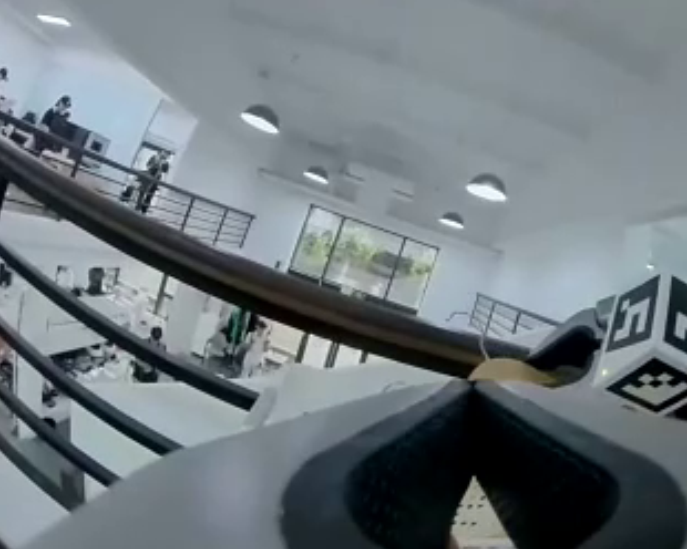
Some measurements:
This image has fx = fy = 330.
From where the camera stands, is the point at [182, 74] or the point at [193, 308] closer? The point at [182, 74].
Need depth of the point at [355, 255] from the camera. 7.43 meters.
Which is at a greater distance from the camera, the point at [439, 23] or the point at [187, 5]? The point at [187, 5].
Could you work out the distance between the point at [355, 255] and the point at [382, 65]? 4.19 meters.
Report the depth value at the point at [592, 109]. 2.88 meters.
Tell me how far it is between the point at [187, 5] and the point at [592, 109]. 5.46 meters.
How far from the camera would you say the point at [382, 65] is? 3.98 meters.
Distance from the point at [182, 74] to the point at [193, 308]? 5.34 meters.
